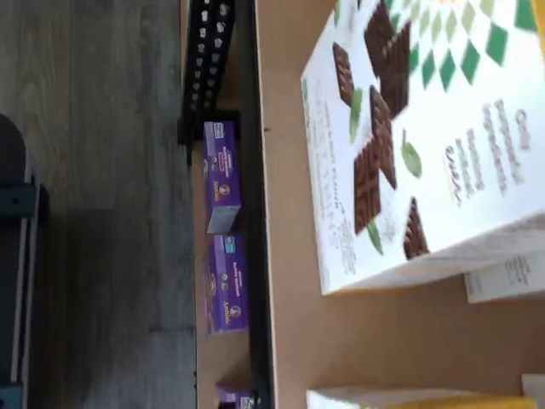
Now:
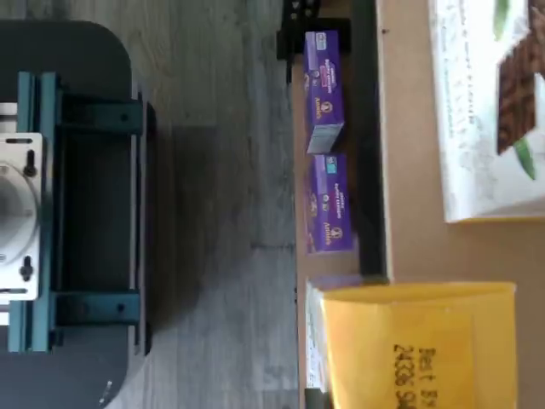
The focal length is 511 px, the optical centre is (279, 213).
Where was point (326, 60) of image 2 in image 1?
[223, 147]
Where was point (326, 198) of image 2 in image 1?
[225, 277]
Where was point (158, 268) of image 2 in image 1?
[46, 359]
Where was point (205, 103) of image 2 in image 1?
[103, 185]
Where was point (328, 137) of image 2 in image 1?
[227, 218]
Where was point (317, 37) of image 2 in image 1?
[215, 126]
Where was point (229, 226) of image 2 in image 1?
[126, 310]
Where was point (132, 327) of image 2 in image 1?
out of view
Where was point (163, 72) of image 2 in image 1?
[59, 155]
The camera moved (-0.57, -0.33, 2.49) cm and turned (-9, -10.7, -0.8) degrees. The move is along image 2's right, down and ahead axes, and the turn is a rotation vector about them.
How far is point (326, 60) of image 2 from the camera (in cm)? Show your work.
In image 1: (223, 147)
Lens distortion: small
Corrected for the turn = (223, 147) rotated by (9, 10.7, 0.8) degrees = (320, 63)
Disparity in x = 320 − 326 = -6 px, too small to triangulate
Depth by eye ≈ 74.4 cm
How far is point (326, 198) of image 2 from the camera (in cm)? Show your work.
In image 1: (225, 277)
Lens distortion: small
Corrected for the turn = (225, 277) rotated by (9, 10.7, 0.8) degrees = (321, 196)
Disparity in x = 321 − 326 = -5 px, too small to triangulate
Depth by eye ≈ 72.2 cm
